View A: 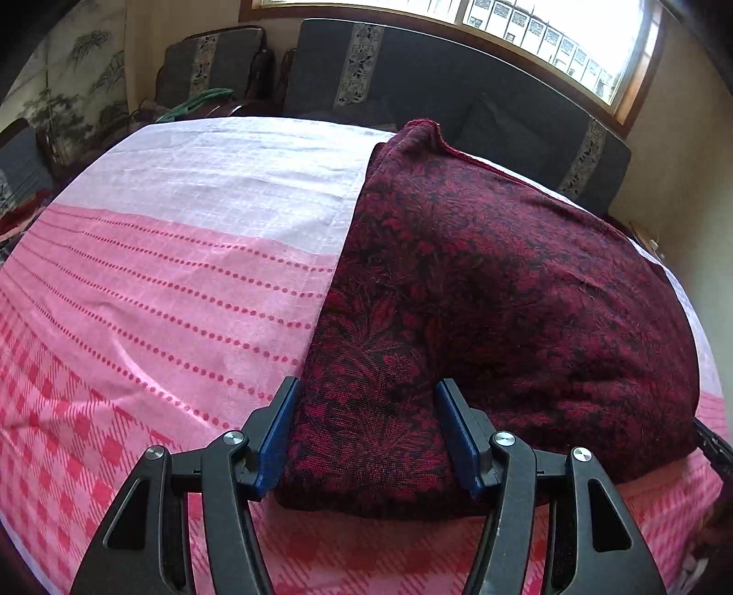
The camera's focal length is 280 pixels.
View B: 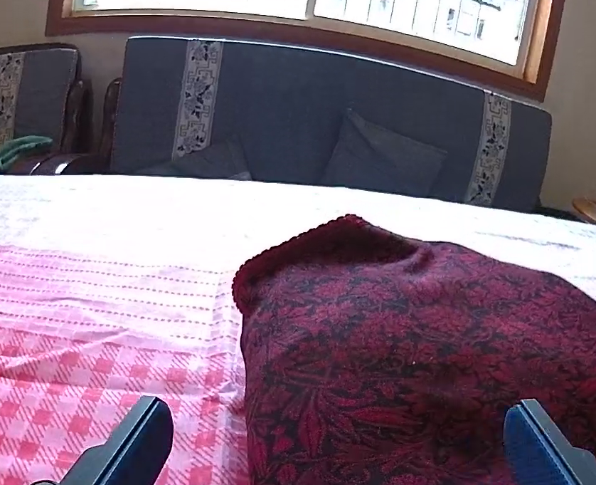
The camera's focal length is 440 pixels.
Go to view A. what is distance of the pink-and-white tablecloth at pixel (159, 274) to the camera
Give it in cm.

14.9 centimeters

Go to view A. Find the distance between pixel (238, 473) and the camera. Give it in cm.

6.3 centimeters

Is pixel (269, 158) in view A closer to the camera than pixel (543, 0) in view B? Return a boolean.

True

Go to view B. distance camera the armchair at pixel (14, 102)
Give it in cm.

126.2 centimeters

